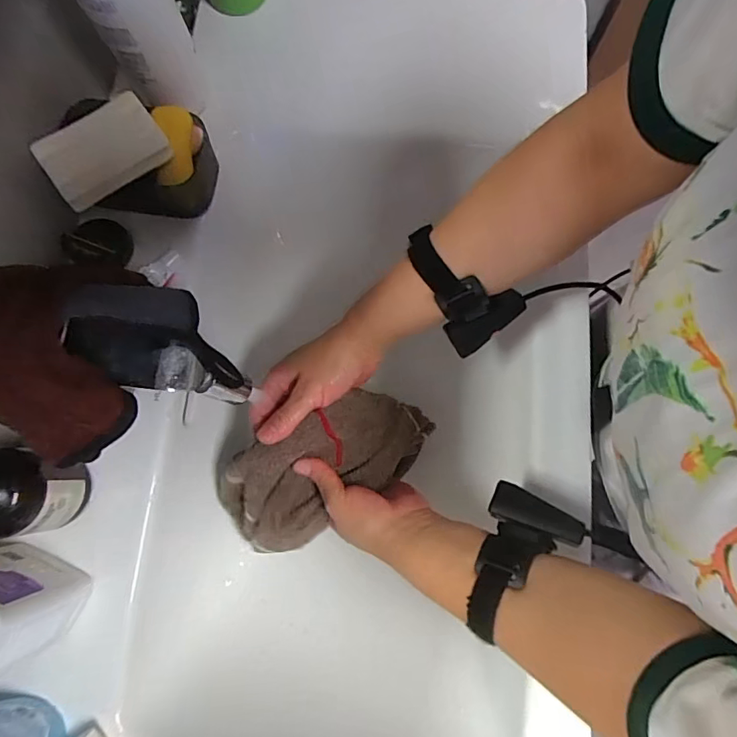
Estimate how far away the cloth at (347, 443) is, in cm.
46.2
